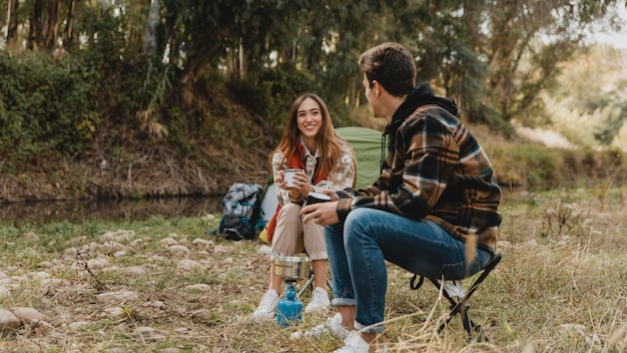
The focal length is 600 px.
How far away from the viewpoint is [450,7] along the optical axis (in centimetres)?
1341

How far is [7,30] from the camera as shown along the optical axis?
1200 cm

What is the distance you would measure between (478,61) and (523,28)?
1.77 meters

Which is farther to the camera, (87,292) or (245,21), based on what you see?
(245,21)

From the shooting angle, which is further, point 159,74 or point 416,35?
point 416,35

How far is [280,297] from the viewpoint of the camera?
338 centimetres

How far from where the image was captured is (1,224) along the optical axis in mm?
6465

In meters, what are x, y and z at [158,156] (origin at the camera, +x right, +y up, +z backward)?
(-3.16, 0.40, -12.16)

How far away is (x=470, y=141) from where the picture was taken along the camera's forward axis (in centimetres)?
218

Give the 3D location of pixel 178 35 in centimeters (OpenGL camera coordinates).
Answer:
(-269, 281, -1188)

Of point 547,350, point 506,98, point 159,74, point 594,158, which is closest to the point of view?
point 547,350

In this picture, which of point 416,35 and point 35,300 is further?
point 416,35

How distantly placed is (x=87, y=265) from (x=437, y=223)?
7.82ft

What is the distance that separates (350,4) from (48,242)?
8117mm

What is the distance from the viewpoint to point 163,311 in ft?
9.56

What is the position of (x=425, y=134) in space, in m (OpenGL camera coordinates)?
(0.39, 0.15, -2.10)

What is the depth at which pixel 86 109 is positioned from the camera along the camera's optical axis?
452 inches

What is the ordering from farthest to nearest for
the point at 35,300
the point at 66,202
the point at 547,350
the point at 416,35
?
the point at 416,35 > the point at 66,202 > the point at 35,300 > the point at 547,350

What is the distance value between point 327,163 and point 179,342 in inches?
59.0

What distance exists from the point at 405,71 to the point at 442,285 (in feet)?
2.70

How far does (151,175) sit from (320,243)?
904 centimetres

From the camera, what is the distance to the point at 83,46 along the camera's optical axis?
39.3 feet

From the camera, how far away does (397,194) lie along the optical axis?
2139 millimetres
